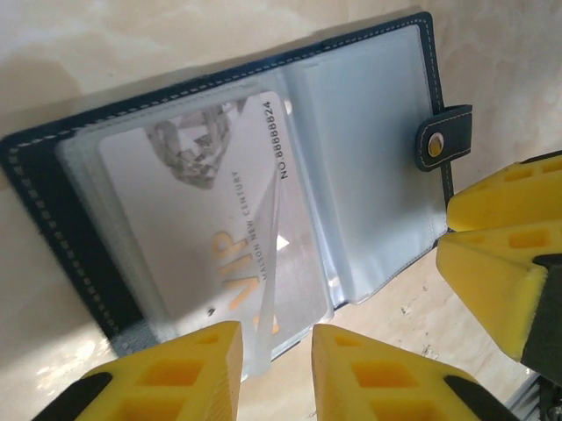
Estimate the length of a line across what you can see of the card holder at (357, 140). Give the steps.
Real size: about 9.8 cm
Opposite edges: (217, 72), (298, 339)
Size in pixels = sqrt((298 - 217)^2 + (339 - 72)^2) = 279 px
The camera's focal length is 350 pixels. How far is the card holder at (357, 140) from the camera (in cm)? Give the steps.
Distance = focal length * real size / size in pixels = 350 * 9.8 / 279 = 12.3 cm
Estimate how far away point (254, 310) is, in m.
0.117
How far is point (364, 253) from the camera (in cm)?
14.0
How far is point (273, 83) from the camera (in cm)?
11.4
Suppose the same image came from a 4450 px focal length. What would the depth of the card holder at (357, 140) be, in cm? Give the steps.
Distance = focal length * real size / size in pixels = 4450 * 9.8 / 279 = 156.3 cm
